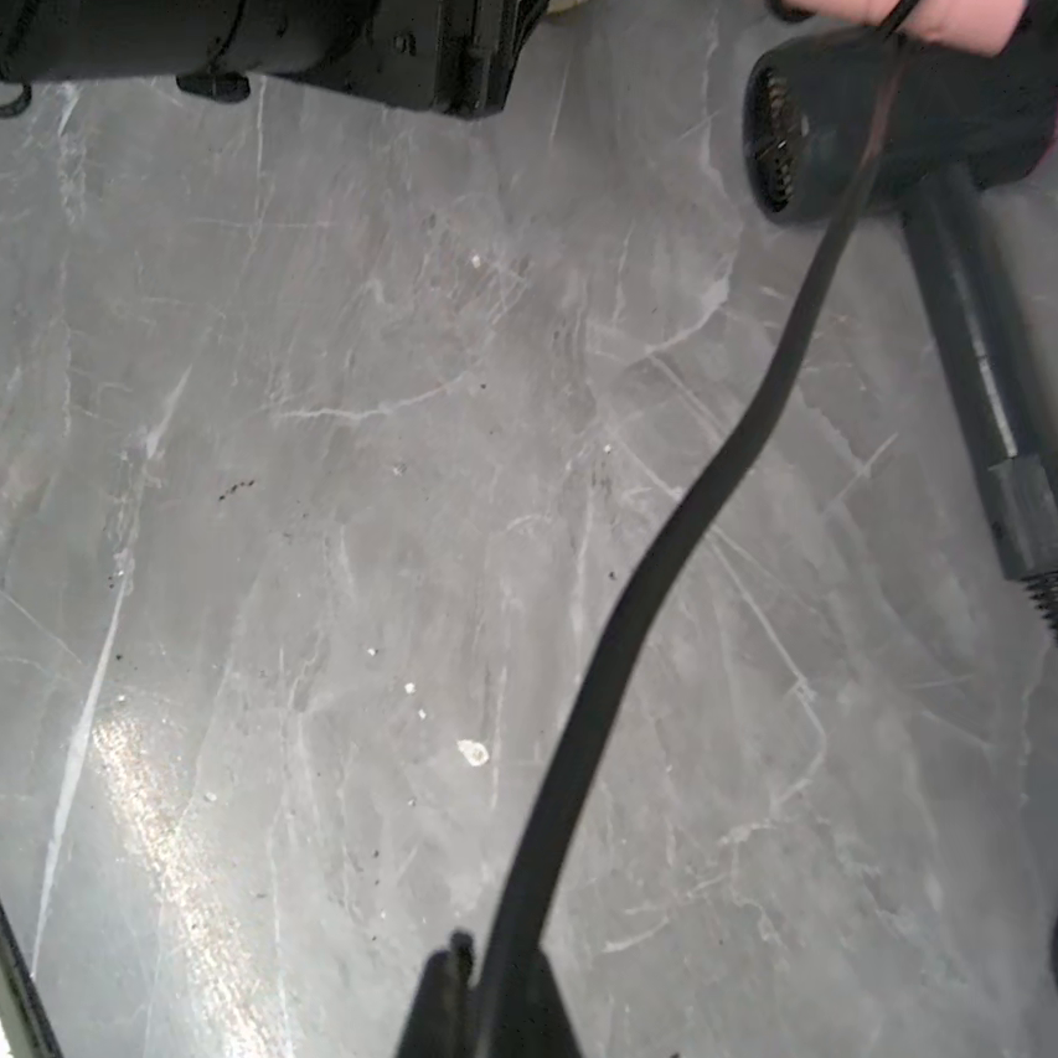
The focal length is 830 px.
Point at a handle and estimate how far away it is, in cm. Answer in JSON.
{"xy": [1040, 529], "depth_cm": 33.2}
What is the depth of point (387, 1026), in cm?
32.3
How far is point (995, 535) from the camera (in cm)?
34.7
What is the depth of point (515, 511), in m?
0.374
